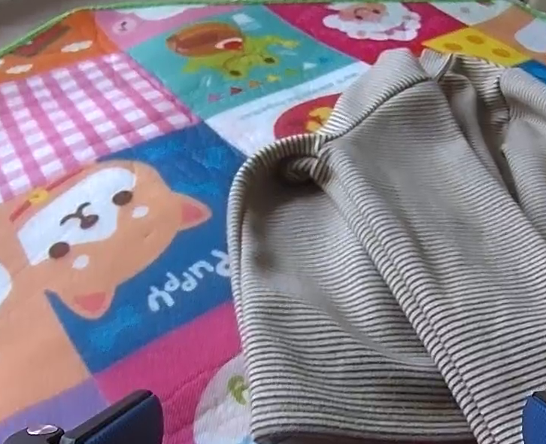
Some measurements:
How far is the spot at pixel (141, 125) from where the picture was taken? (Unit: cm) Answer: 49.0 centimetres.
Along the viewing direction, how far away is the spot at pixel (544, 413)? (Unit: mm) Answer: About 114 millimetres.
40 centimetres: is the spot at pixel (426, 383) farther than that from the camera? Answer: no
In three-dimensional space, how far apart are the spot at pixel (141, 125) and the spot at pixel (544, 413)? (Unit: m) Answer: My estimate is 0.437 metres.
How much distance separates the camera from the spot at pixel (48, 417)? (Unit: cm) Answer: Estimated at 27.5 centimetres.
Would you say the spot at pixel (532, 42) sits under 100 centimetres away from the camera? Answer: yes
